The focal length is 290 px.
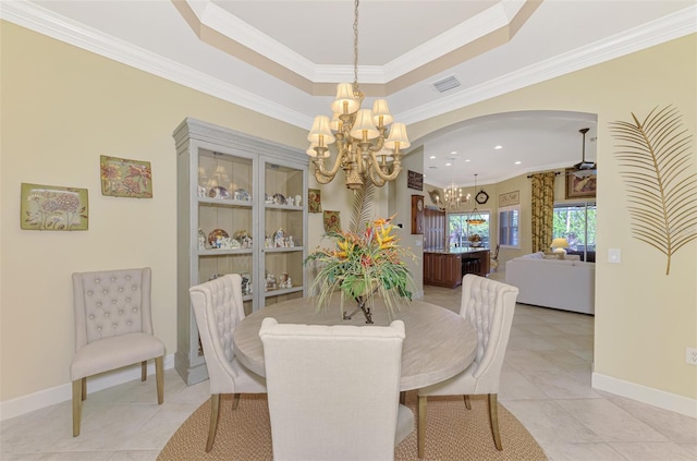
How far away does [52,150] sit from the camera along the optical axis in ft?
7.07

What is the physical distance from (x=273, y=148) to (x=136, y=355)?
7.04 ft

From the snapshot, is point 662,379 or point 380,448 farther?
point 662,379

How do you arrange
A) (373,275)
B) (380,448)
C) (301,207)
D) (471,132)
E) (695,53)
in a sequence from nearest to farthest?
1. (380,448)
2. (373,275)
3. (695,53)
4. (301,207)
5. (471,132)

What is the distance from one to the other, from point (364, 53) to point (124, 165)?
7.92 ft

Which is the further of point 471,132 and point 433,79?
point 471,132

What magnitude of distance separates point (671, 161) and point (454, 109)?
1.85m

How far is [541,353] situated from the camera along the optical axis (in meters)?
3.18

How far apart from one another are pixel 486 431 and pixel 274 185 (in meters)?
2.84

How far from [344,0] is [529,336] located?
4219 mm

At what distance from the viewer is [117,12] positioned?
210 cm

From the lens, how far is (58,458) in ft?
5.45

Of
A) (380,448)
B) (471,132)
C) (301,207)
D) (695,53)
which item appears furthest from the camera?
(471,132)

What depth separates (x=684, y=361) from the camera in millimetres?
2115

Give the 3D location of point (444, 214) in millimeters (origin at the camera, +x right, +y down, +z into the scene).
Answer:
(3268, -554, 9773)

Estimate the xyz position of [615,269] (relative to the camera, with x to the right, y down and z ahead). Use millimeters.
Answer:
(2223, 326, 2396)

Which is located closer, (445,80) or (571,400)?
(571,400)

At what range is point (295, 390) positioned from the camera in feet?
3.31

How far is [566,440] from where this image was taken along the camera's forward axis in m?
1.84

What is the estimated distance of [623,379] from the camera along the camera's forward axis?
2.35 meters

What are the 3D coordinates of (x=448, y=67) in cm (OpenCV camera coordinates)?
(94, -154, 272)

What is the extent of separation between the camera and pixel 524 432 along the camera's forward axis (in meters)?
1.91

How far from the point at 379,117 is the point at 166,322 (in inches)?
103
